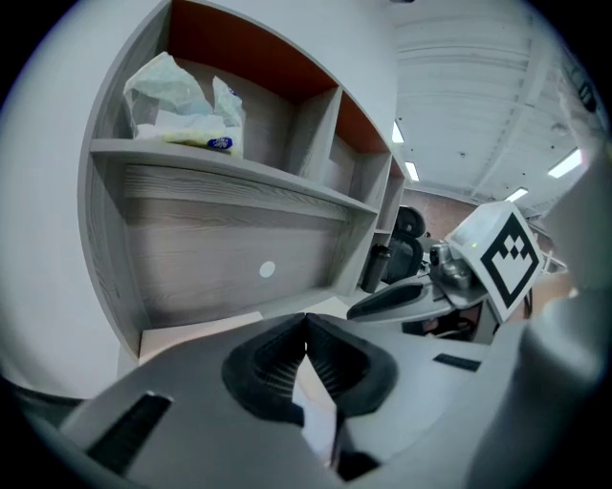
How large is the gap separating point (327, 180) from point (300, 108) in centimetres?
21.7

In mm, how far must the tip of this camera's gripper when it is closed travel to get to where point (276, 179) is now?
171

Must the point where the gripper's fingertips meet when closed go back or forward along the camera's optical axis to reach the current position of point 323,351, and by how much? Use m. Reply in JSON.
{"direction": "back", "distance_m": 0.029}

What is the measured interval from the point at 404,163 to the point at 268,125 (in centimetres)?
410.7

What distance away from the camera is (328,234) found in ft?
1.70

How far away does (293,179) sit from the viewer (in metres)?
0.20

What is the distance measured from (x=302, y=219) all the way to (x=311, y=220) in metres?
0.04

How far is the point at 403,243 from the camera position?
2.236 ft

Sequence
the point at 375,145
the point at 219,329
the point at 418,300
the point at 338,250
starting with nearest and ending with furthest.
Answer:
the point at 418,300 < the point at 219,329 < the point at 375,145 < the point at 338,250

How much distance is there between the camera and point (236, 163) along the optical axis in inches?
5.60

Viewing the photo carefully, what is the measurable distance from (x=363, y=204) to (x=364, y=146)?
0.765ft

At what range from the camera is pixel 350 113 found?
262 mm

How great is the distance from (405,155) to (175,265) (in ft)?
14.34

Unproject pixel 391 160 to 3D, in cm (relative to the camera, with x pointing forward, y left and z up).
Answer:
(45.2, -32.2, 30.8)

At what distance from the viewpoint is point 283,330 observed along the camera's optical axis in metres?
0.08

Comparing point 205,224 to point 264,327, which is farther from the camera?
point 205,224

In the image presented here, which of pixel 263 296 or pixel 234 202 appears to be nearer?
pixel 234 202

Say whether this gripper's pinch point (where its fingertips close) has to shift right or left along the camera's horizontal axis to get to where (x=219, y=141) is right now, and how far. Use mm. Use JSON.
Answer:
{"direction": "left", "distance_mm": 101}

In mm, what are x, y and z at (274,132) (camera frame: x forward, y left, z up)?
(273, 69, 248)

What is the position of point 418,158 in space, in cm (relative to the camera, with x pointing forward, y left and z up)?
(268.2, -273.8, 206.8)

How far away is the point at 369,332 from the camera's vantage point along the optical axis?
0.07 m

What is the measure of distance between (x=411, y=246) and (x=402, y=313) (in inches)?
27.35

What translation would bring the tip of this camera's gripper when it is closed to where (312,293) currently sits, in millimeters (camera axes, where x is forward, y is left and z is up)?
(409, -16, -137)

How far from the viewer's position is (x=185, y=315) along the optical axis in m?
0.26

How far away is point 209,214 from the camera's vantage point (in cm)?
24.6

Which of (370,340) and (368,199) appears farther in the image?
(368,199)

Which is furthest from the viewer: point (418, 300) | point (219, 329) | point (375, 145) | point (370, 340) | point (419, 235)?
point (419, 235)
